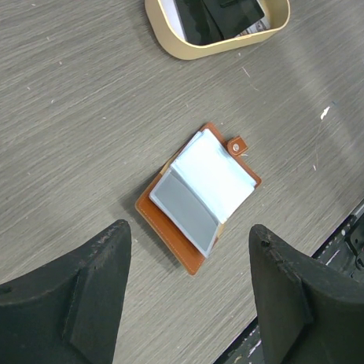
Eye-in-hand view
- proximity winner the white leaf at pixel column 219, row 172 vs the card holder at pixel column 163, row 231: The card holder
- proximity winner the spot at pixel column 318, row 336 vs the spot at pixel column 217, row 140: The spot at pixel column 318, row 336
- real distance the grey card at pixel column 187, row 210 to the white leaf at pixel column 219, row 172: 0.07m
